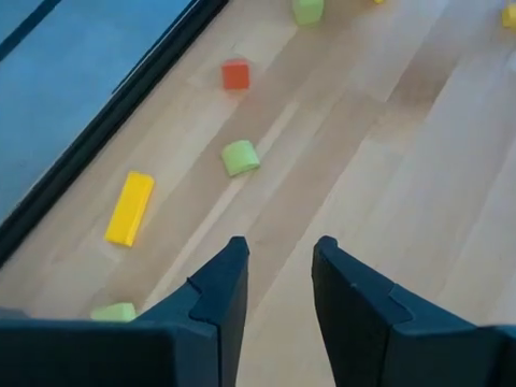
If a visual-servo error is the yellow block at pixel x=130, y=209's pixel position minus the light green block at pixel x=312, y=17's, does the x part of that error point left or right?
left

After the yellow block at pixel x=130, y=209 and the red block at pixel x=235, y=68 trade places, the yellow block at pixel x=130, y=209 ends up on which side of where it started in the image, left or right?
right

